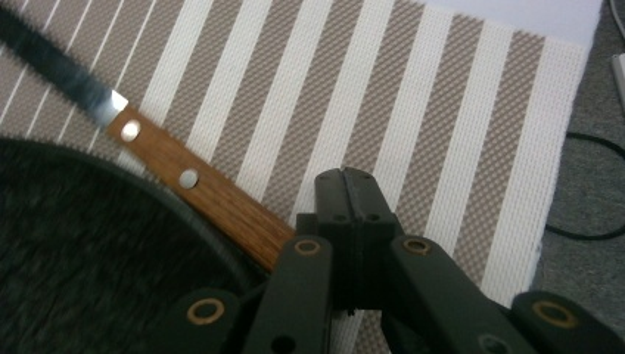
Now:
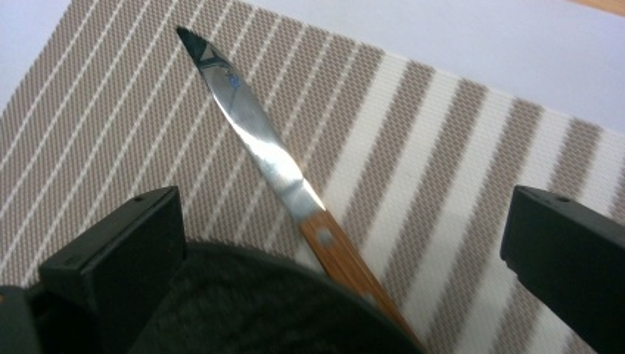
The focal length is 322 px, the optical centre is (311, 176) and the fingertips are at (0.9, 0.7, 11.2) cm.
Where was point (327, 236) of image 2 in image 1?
[134, 131]
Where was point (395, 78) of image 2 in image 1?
out of view
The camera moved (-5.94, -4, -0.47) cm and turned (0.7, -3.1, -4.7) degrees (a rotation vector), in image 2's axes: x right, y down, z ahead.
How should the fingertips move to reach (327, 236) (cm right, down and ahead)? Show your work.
Match in image 1: (134, 131)
Lens distortion: small
Corrected for the turn = (134, 131) rotated by (-0.7, 3.1, 4.7) degrees = (160, 123)
Parallax in x = 160 - 327 = -167 px
Pixels from centre = 160 - 311 = -151 px
Depth = (focal length * move right - pixels from centre * move ahead) / parallax = (322 * (-5.94) - (-151) * (-0.47)) / (-167) = (-1912.68 - 70.97) / (-167) = -1983.65 / (-167) = 11.9 cm
Right of the camera = (x - centre x) * depth / focal length = (327 - 311) * 11.9 / 322 = 0.6 cm
Down from the camera = (y - centre y) * depth / focal length = (236 - 176) * 11.9 / 322 = 2.2 cm
Offset = (right, down, depth) - fingertips = (0.6, 2.2, 11.9) - (0.9, 0.7, 11.2) = (-0.3, 1.5, 0.7) cm
Would the fingertips close on that exact spot? maybe
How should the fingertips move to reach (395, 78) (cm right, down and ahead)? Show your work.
Match in image 1: out of view, so can't triangulate
Estimated depth ~ 13.5 cm
Right of the camera = (x - centre x) * depth / focal length = (395 - 311) * 13.5 / 322 = 3.5 cm
Down from the camera = (y - centre y) * depth / focal length = (78 - 176) * 13.5 / 322 = -4.1 cm
Offset = (right, down, depth) - fingertips = (3.5, -4.1, 13.5) - (0.9, 0.7, 11.2) = (2.6, -4.8, 2.3) cm
Would the fingertips close on that exact spot? no
